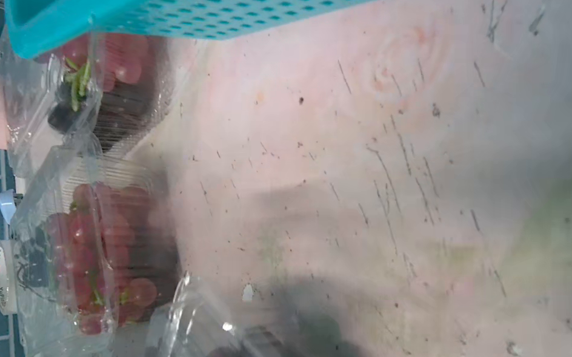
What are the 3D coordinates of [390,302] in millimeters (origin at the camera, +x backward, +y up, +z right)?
(-172, -51, 45)

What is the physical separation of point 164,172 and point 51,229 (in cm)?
8.6

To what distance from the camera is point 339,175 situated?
0.650 feet

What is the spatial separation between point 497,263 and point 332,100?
10.2 centimetres

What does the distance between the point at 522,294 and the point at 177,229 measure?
22.7 cm

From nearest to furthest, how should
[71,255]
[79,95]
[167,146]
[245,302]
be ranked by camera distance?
[245,302], [71,255], [79,95], [167,146]

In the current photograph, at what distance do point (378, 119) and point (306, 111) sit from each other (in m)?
0.043

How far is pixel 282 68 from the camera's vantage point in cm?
23.2

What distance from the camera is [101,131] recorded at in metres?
0.307

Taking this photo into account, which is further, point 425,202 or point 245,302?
point 245,302

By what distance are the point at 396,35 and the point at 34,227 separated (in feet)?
0.921

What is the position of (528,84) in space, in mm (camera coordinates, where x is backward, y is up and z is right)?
(-147, 28, 82)

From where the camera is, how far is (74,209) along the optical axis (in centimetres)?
27.7

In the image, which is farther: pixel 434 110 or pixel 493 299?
pixel 434 110

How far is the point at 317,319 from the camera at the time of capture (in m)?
0.199

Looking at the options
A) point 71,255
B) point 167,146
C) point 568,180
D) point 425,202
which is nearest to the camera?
point 568,180

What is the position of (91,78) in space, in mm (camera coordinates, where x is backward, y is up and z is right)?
(-268, 55, -121)

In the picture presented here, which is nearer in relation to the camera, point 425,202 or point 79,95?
point 425,202

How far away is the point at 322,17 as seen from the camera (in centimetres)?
21.6

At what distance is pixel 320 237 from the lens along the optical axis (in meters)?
0.202

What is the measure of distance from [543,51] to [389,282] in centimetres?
9.4

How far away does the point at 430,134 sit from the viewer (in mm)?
169

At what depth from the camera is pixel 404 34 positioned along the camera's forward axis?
7.19 inches
